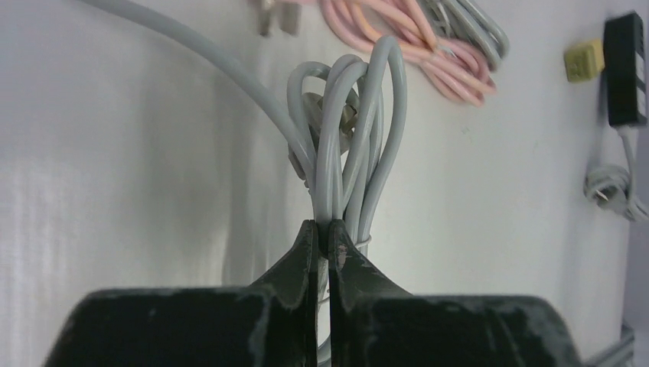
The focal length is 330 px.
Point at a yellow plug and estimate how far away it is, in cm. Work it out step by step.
Pixel: (585, 55)
Edge pixels: (581, 43), (588, 79)
Apparent size = sqrt((588 - 581)**2 + (79 - 43)**2) = 37 px
Actual size ~ 4.4 cm
Depth = focal length * actual size / apparent size = 330 * 4.4 / 37 = 39.2 cm
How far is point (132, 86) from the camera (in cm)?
15.7
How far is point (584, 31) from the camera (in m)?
0.440
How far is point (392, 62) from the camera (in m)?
0.152
